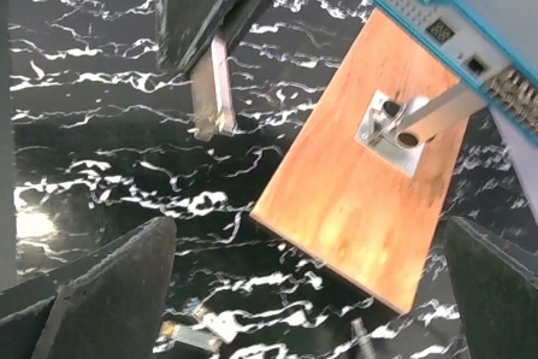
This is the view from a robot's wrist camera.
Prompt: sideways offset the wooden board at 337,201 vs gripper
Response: Right 3.1 centimetres

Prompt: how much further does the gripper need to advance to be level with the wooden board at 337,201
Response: 26.1 centimetres

